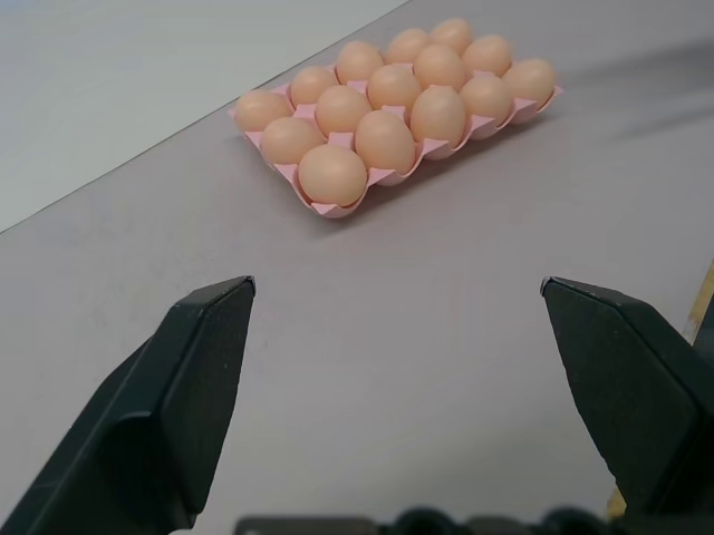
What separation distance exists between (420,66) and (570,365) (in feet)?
1.033

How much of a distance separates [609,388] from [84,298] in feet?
0.941

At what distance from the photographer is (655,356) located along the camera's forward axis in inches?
2.63

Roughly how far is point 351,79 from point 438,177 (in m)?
0.114

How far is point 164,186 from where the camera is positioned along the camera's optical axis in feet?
1.084

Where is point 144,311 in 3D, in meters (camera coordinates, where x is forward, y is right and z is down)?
(0.258, -0.127, 0.024)

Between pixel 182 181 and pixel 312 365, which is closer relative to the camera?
pixel 312 365

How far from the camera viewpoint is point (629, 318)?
7.4 cm

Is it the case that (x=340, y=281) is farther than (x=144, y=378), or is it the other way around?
(x=340, y=281)

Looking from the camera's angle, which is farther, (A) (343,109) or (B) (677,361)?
(A) (343,109)

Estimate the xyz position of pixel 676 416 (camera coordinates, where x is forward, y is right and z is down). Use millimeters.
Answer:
(62, 46, 21)

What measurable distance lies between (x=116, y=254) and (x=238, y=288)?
24.0 centimetres

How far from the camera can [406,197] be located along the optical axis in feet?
0.992

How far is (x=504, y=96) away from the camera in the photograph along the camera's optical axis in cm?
31.8

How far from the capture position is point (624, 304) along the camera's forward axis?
0.256 ft

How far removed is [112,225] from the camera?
0.307 meters

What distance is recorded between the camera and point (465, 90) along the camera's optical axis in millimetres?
327

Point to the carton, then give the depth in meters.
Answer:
[335, 208], 0.283 meters
